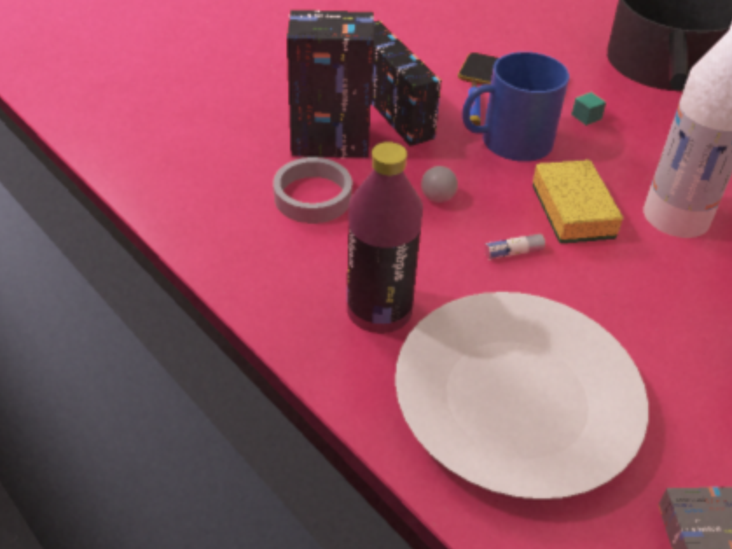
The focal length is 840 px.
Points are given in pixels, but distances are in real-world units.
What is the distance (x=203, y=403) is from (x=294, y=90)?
0.73 m

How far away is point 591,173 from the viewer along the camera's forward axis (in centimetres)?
98.1

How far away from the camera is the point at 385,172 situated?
72.1 centimetres

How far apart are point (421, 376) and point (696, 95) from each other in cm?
40.1

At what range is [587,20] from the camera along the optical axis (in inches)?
51.35

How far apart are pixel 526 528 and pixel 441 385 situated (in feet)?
0.50

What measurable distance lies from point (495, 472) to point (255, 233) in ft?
1.26

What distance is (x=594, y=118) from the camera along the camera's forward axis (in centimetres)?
110.4

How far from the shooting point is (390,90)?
1.06 metres

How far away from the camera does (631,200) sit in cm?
100.3

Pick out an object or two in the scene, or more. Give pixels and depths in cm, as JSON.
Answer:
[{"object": "pot", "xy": [673, 7], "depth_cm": 124.9}, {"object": "block", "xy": [587, 109], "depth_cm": 108.9}, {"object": "box", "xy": [329, 83], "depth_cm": 96.2}]

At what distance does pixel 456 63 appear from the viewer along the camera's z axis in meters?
1.20

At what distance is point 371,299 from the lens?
2.665 ft

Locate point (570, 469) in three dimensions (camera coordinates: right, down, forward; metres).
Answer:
(0.176, 0.167, 0.732)

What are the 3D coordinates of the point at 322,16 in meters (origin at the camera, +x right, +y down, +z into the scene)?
(-0.051, -0.298, 0.954)
